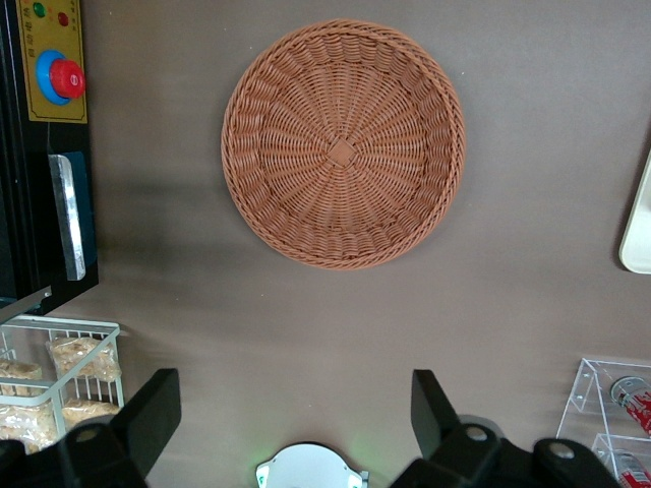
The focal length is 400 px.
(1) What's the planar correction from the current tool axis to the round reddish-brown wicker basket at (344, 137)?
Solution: right by 3.5 cm; up by 13.7 cm
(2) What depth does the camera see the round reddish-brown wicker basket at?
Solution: 50.9 cm
